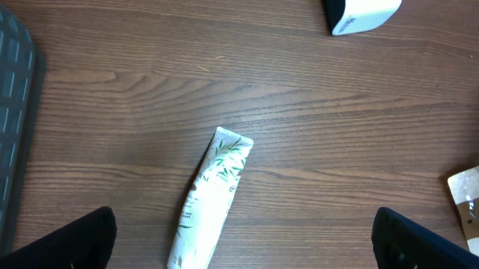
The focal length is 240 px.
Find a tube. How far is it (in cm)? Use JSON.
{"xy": [210, 197], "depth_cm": 29.3}
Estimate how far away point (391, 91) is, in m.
0.390
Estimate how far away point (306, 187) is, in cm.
35.7
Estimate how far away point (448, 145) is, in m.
0.402
